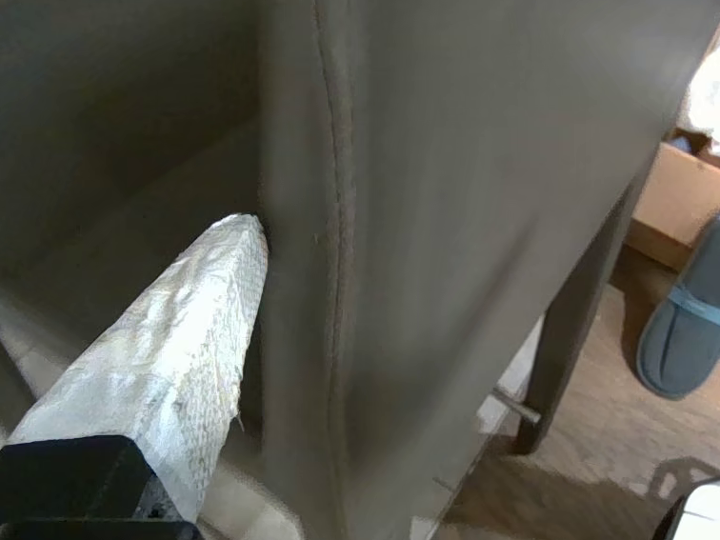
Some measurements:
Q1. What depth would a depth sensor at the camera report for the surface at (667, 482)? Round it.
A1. Around 80cm

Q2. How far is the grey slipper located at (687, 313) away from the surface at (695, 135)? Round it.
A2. Around 28cm

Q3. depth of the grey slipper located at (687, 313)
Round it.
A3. Around 84cm

